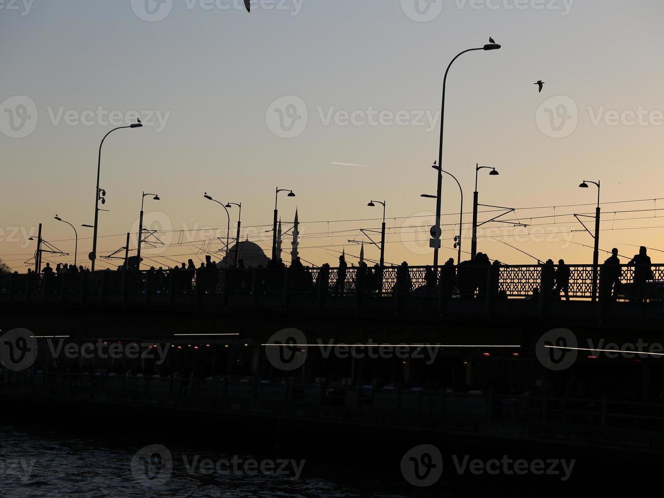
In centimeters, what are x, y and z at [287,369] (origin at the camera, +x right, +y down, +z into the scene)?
(-206, 560, 4428)

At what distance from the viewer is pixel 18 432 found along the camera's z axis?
43.0 metres

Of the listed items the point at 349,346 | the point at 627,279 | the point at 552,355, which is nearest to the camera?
the point at 627,279

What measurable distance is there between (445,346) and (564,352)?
412cm

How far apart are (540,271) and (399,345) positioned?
8.27 meters

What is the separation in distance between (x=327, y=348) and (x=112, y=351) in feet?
70.6

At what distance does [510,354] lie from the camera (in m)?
36.3

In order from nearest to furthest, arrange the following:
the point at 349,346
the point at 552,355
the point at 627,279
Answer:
1. the point at 627,279
2. the point at 552,355
3. the point at 349,346

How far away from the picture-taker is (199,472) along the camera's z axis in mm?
31910

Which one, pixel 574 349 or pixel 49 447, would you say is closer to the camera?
pixel 574 349

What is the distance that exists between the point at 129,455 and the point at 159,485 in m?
6.38

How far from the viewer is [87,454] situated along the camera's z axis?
36.1 m

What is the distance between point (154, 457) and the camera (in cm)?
3497

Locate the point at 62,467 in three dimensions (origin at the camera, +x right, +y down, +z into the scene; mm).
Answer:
(-9303, 7541, 32979)

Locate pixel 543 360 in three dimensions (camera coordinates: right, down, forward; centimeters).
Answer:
(685, 361, 3069)

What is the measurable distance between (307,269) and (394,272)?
3.87 m

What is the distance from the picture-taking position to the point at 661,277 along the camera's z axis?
2541cm

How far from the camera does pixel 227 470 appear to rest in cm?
3237

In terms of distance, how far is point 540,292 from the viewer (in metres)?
27.8

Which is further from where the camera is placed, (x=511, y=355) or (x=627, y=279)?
(x=511, y=355)

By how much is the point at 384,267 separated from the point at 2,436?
20.0m

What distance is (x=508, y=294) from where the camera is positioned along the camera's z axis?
28739 millimetres

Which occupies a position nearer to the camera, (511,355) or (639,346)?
(639,346)
